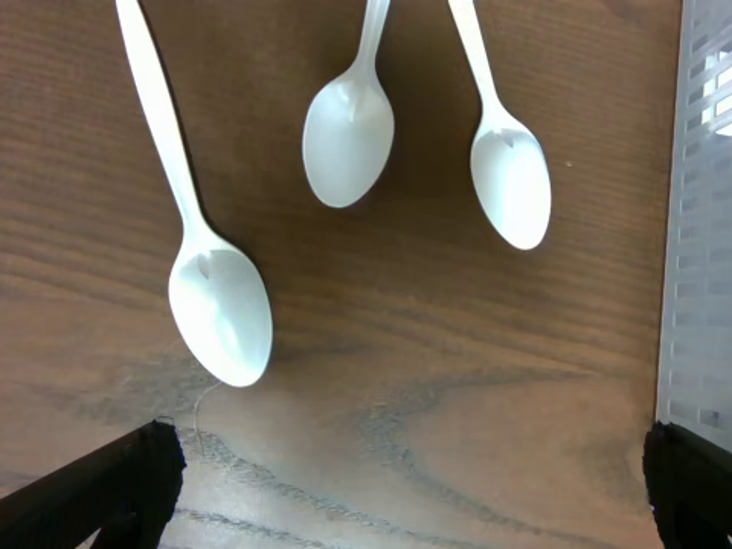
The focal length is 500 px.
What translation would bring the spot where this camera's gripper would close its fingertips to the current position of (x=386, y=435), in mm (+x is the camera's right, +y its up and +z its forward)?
(2, -36, 119)

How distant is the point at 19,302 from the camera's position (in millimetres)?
204

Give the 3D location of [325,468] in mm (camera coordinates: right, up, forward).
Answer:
(-17, -82, 211)

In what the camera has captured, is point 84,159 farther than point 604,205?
No

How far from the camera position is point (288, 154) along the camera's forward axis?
218 millimetres

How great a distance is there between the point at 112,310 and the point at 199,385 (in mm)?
46

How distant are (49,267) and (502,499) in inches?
8.40

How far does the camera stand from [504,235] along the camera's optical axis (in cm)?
22.5

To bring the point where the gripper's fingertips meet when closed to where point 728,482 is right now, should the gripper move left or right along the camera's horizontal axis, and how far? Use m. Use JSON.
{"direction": "right", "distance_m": 0.044}

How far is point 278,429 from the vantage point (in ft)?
0.689

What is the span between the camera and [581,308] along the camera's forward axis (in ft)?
0.745

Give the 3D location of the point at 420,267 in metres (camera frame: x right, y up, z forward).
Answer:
(0.025, 0.003, 0.221)

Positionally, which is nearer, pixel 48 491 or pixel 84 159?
pixel 48 491

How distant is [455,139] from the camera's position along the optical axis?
22.7cm

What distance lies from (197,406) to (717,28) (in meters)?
0.289

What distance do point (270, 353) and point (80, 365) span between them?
7.3cm

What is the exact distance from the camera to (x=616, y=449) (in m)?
0.224

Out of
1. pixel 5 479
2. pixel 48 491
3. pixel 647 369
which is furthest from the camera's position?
pixel 647 369

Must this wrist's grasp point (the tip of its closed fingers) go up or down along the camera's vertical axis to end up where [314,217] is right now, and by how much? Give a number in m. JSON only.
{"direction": "up", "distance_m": 0.059}

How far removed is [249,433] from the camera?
0.209m

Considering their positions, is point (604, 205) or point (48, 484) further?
point (604, 205)

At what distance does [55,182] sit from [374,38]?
0.147 metres

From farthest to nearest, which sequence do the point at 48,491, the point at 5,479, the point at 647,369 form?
1. the point at 647,369
2. the point at 5,479
3. the point at 48,491

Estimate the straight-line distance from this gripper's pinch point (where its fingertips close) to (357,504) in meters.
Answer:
0.133

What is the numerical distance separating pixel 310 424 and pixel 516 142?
0.155 metres

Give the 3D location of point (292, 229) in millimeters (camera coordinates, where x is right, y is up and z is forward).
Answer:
(-31, 19, 216)

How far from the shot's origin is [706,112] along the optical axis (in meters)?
0.217
